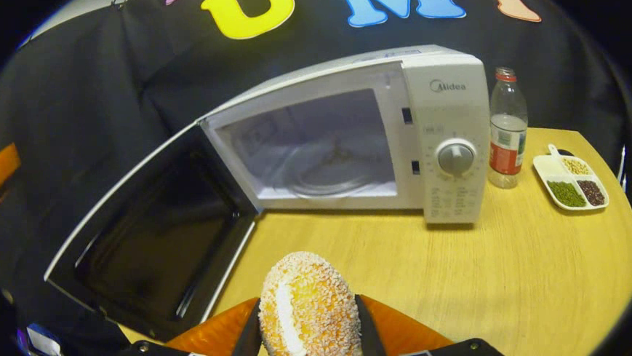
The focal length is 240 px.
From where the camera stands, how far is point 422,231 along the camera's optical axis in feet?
0.959

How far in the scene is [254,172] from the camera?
406 mm

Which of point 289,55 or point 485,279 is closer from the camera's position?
point 485,279

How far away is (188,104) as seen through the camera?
2.256 ft

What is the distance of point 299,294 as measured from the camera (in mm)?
114

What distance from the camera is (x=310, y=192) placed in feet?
1.229

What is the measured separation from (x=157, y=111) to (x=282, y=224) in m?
0.723

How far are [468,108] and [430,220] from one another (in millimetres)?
183

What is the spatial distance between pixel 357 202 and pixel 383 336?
0.265m

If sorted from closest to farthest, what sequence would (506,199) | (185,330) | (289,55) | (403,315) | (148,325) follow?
1. (403,315)
2. (148,325)
3. (185,330)
4. (506,199)
5. (289,55)

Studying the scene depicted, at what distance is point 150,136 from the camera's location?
0.701 m

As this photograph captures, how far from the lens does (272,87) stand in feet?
0.861

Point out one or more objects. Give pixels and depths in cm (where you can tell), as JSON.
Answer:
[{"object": "white divided dish", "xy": [570, 183]}, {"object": "crumb-coated bun", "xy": [310, 319], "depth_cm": 10.1}, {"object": "wooden table", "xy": [495, 264], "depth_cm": 20.4}]

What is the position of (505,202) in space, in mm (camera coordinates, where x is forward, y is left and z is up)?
(273, -299, -32)

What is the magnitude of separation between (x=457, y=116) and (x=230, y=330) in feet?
0.819

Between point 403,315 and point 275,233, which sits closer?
point 403,315

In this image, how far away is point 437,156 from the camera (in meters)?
0.218

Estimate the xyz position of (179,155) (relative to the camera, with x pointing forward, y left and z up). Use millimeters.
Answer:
(291, 194, 42)
